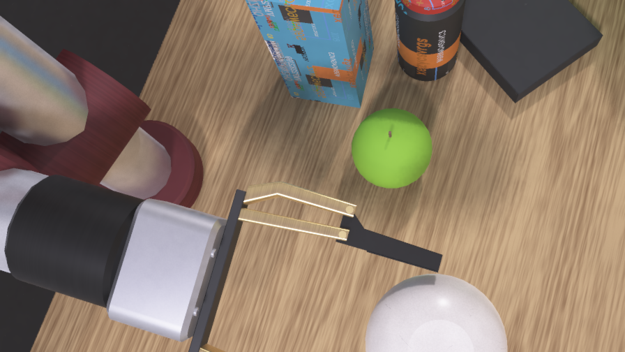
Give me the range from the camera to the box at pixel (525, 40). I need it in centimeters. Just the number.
59.4
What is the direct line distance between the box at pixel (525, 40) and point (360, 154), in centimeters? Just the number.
20.3
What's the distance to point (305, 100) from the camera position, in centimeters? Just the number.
63.8
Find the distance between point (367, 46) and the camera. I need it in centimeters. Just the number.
59.6
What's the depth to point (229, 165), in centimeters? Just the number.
63.1
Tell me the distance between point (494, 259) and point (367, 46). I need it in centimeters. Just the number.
23.6
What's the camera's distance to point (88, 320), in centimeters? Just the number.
61.0
